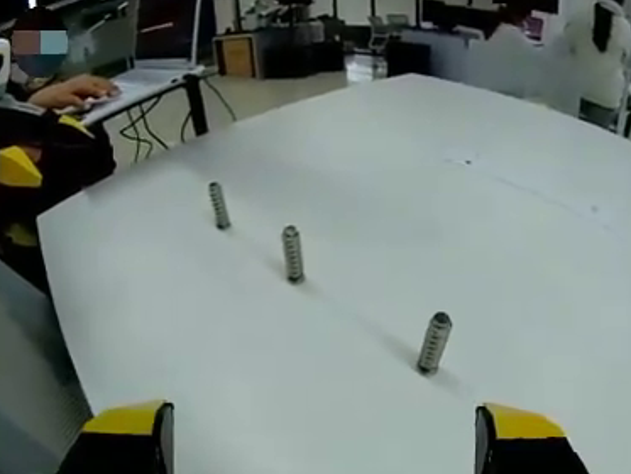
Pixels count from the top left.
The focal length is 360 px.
**Question:** What's the camera's distance to the spot at 180,407 (inches)?
**Answer:** 9in.

**Question:** What is the depth value of the spot at 400,396 (inches)?
**Answer:** 9in.

**Question:** Quick one: depth of the spot at 281,188 (inches)?
**Answer:** 19in.

